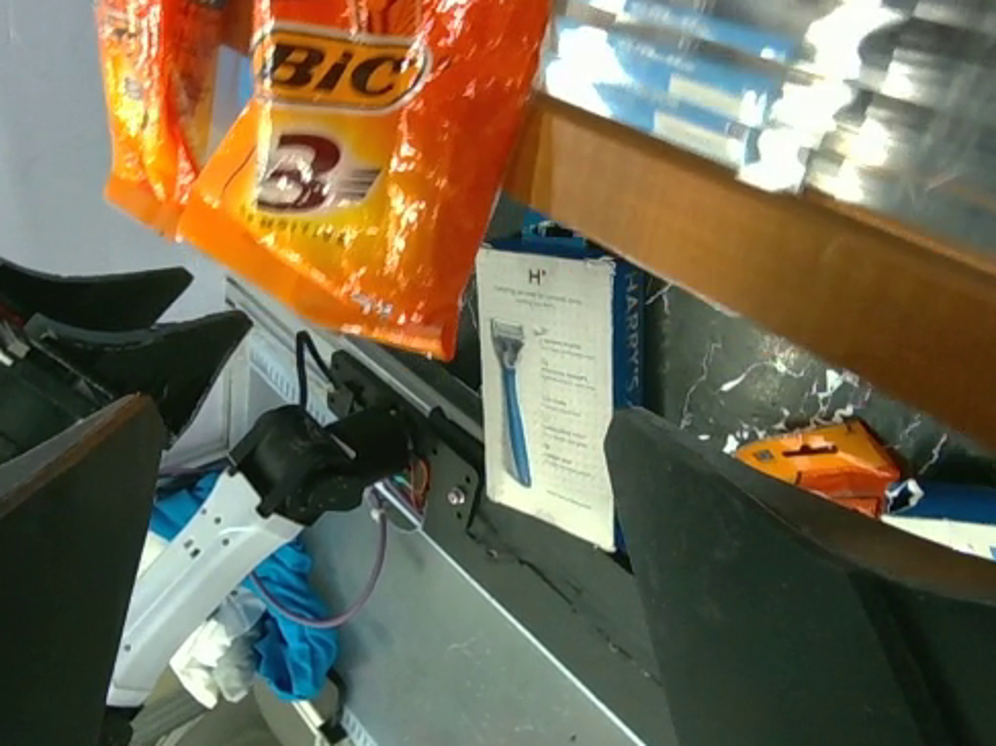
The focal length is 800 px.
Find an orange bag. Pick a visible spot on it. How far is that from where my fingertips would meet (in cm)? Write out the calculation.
Where the fingertips would meet: pixel (374, 415), depth ~ 14.9 cm
Orange bag: pixel (346, 195), depth ~ 15.7 cm
Forward = object depth - fingertip depth = 15.7 - 14.9 = 0.8 cm
Right of the fingertips ~ -0.6 cm
Down from the fingertips ~ -4.2 cm
Straight-line distance = sqrt(forward**2 + right**2 + down**2) = sqrt(0.8**2 + (-0.6)**2 + (-4.2)**2) = 4.3 cm
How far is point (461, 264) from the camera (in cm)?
16.1
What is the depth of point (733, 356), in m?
0.45
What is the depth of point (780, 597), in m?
0.08
